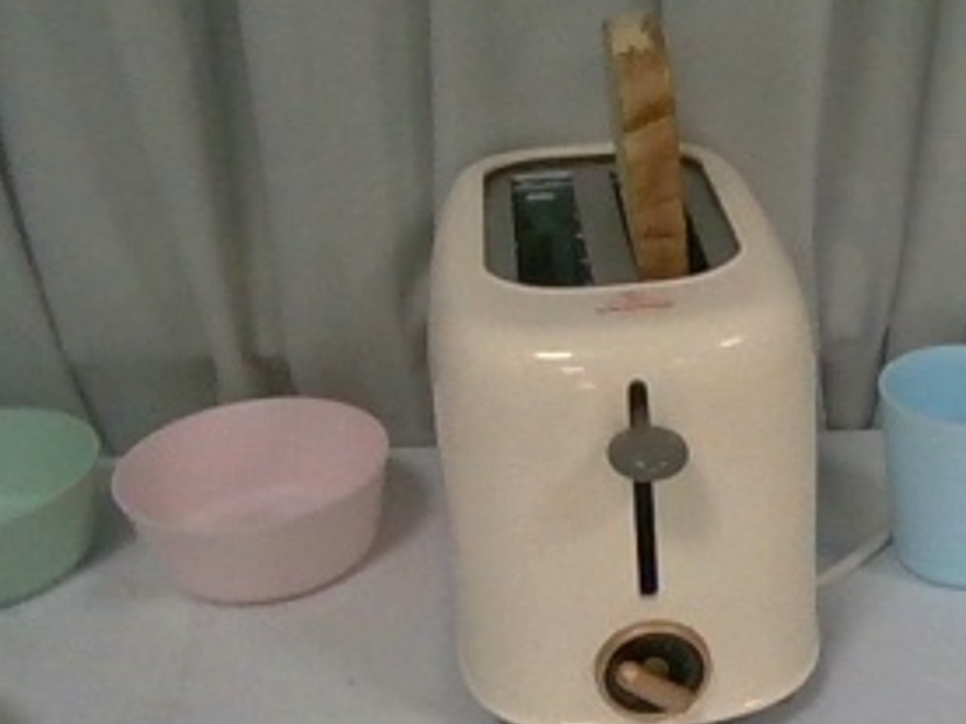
Query: camera fixed. does the green bowl seen at 1,477 move left or right to get centred horizontally?
Result: Right.
Query: Suppose the fingers open to 7 cm. Is the pink bowl seen at 281,529 narrow enough to slip between them?
Result: No.
Query: The toaster is fixed in place; which horizontal direction should the green bowl seen at 1,477 be shifted to reach it?
Result: Right.
Query: Relative to where the toaster is, is the green bowl seen at 1,477 farther from the lens or closer to it?
Result: Farther.
Query: Along the horizontal axis of the image, is the green bowl seen at 1,477 left or right of the pink bowl seen at 281,529?
Result: Left.
